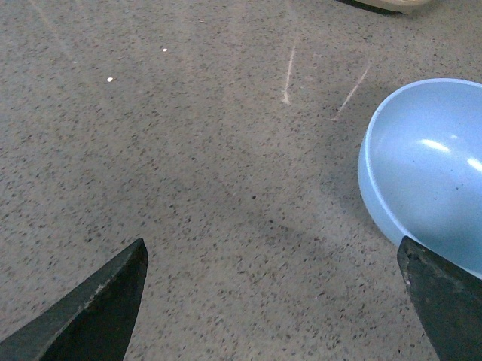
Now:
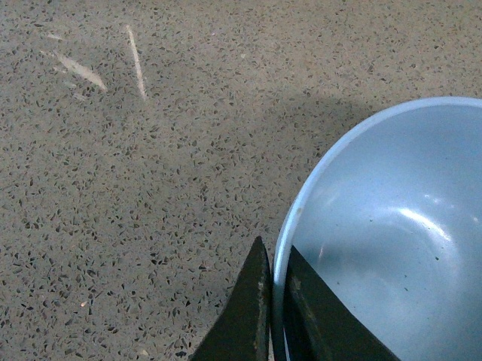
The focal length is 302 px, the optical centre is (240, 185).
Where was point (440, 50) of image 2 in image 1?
out of view
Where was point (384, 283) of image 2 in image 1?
out of view
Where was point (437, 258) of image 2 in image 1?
out of view
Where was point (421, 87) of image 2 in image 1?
out of view
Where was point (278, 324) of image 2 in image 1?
on the gripper
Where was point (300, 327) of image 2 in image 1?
on the gripper
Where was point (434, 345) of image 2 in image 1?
out of view
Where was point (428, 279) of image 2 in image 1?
out of view
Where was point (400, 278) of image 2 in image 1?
out of view
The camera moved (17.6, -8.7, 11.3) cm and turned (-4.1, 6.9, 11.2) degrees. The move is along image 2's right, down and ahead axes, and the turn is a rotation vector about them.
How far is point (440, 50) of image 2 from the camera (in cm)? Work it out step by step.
Match in image 1: out of view, so can't triangulate
Estimated depth ≈ 20.2 cm
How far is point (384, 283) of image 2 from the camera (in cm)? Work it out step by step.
Match in image 1: out of view, so can't triangulate
Estimated depth ≈ 12.7 cm
